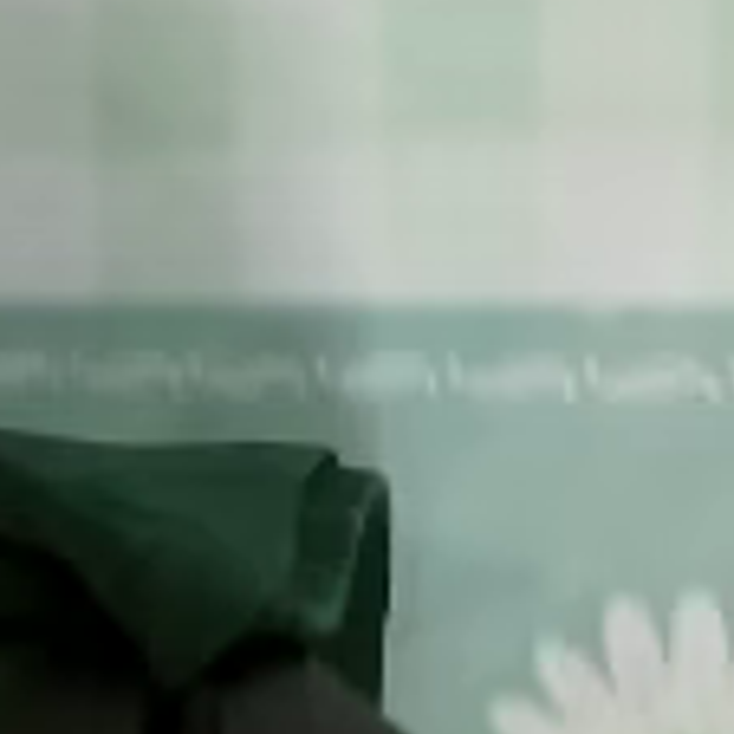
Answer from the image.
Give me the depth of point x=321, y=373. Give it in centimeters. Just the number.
40.4

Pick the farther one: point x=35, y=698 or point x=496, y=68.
point x=496, y=68

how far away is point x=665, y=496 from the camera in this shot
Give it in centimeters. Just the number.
39.9

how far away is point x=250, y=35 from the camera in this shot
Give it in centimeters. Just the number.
39.1

